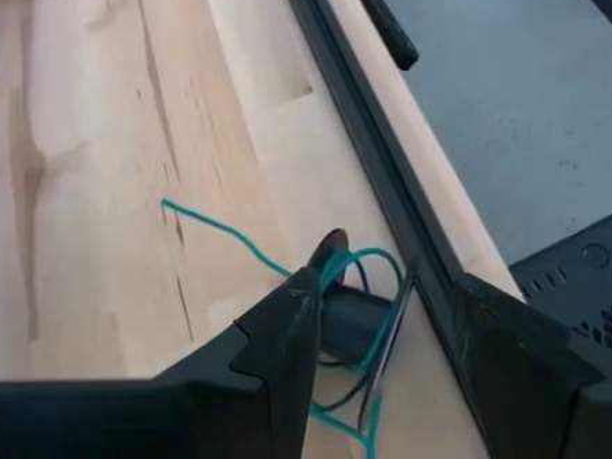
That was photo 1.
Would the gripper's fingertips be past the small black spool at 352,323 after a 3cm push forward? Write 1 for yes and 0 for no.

0

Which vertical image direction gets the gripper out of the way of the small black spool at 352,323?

up

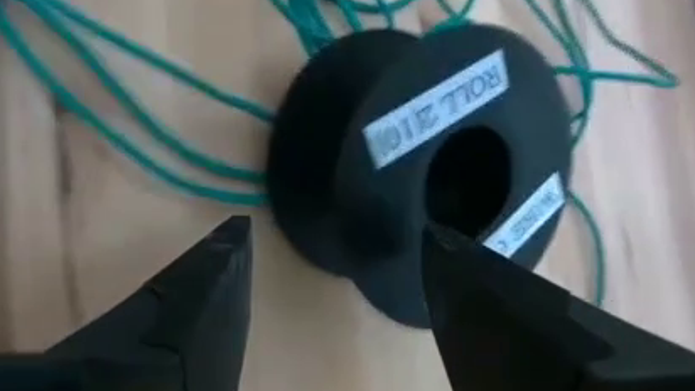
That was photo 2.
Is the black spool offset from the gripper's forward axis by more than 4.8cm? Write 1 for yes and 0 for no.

0

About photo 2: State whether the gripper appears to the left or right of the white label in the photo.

left

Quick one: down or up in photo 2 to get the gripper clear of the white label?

down

